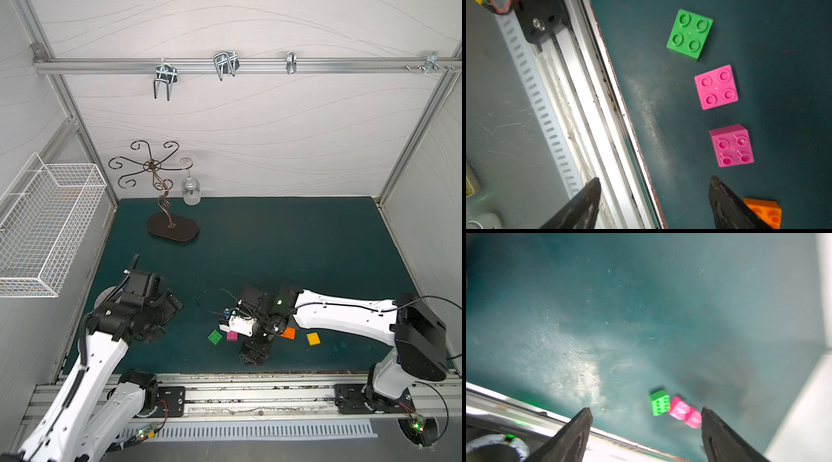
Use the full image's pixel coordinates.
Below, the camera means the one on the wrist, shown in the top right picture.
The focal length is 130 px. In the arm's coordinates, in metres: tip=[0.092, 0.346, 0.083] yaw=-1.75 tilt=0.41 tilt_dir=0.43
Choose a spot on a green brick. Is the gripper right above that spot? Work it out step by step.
Green brick: at (689, 34)
Going straight down, the gripper lands at: (666, 149)
Gap right in the picture ≈ 0.021 m
Gap up in the picture ≈ 0.115 m
Picture right, in the arm's axes = (cos(yaw), sin(yaw)) = (cos(-1.75), sin(-1.75)) = (-0.178, -0.984)
Picture up, in the arm's axes = (-sin(yaw), cos(yaw)) = (0.984, -0.178)
Move = gap right × picture right + gap up × picture up = 0.021 × (-0.178, -0.984) + 0.115 × (0.984, -0.178) = (0.109, -0.041) m
New position = tip + move = (0.092, 0.346) + (0.109, -0.041) = (0.201, 0.305) m
Length of the move = √(0.109² + (-0.041)²) = 0.116 m
Lined up (within 0.02 m)? 0.116 ≥ 0.02, so no
